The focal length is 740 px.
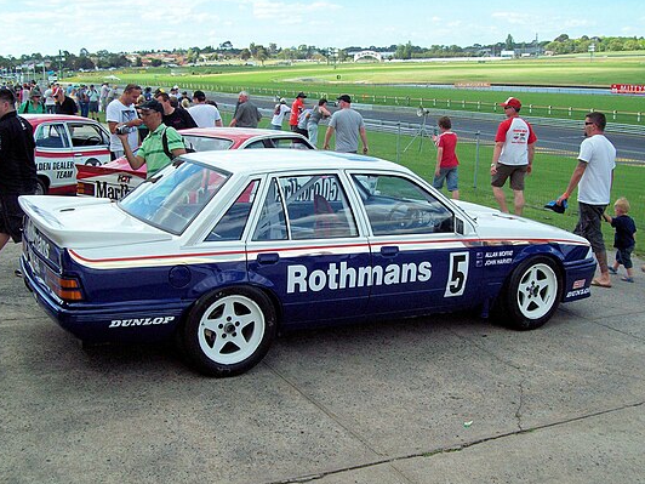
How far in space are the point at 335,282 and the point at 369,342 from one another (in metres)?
0.81

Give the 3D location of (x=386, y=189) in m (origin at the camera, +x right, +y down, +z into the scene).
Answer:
(0.51, -0.41, 5.92)

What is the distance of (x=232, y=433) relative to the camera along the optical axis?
4.37 metres

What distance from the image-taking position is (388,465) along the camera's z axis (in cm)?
412

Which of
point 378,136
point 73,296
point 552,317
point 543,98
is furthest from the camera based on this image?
point 543,98

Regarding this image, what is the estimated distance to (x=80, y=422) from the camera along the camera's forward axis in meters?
4.37

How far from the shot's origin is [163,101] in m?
11.2

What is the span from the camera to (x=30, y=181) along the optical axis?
756 centimetres

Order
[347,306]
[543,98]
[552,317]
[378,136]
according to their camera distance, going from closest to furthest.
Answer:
[347,306]
[552,317]
[378,136]
[543,98]

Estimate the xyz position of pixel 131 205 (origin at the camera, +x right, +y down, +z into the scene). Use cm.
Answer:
(-150, -29, 585)

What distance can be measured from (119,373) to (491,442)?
252 cm

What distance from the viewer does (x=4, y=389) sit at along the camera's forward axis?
477 centimetres

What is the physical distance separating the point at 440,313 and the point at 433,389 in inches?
46.5

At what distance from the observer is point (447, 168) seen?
12357mm

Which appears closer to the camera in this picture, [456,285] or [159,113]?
[456,285]

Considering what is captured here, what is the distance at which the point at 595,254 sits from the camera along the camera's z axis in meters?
8.09

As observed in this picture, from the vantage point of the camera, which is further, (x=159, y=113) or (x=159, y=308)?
(x=159, y=113)

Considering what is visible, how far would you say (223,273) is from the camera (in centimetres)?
502

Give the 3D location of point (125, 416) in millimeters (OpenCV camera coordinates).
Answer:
(-1190, 1055, 4486)

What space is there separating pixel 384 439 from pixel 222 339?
1.37 meters

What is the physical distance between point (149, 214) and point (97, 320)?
3.56 feet

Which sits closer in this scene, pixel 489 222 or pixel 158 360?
pixel 158 360

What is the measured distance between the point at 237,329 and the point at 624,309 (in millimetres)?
4178
